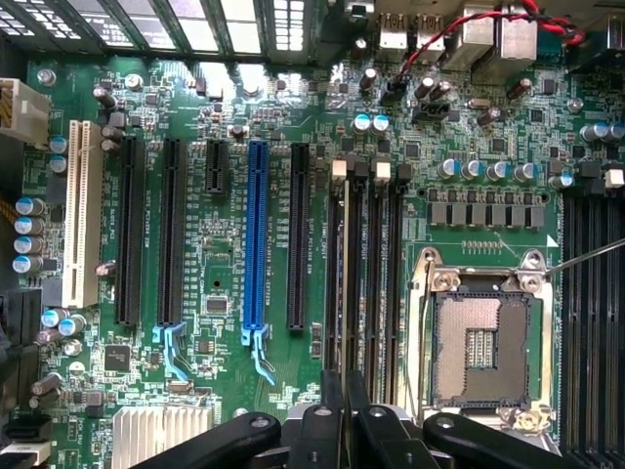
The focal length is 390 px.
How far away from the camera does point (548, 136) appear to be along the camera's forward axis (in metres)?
0.203

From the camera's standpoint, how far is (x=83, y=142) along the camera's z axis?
0.175 meters

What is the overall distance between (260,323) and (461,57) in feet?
0.530

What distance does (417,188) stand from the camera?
0.199m

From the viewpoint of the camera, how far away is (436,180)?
0.199 meters

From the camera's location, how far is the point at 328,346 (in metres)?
0.192

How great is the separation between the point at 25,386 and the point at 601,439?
28.8cm

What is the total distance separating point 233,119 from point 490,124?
5.28 inches

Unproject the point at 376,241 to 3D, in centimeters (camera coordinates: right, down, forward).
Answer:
(3.3, 0.1, 19.5)

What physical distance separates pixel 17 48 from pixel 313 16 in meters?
0.146

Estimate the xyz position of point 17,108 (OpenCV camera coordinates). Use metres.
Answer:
(-0.128, -0.056, 0.165)

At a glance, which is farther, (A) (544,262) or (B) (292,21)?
(A) (544,262)

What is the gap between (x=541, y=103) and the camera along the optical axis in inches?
8.00

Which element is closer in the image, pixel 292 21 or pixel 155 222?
pixel 292 21

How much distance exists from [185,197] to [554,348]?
206 mm

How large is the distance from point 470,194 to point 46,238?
21.3 centimetres

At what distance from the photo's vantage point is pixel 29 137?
176 mm

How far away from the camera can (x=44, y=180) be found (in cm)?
18.7

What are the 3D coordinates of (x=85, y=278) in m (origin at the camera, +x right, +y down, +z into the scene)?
(-0.105, 0.018, 0.176)

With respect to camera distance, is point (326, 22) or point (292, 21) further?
point (326, 22)

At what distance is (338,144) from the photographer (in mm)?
197
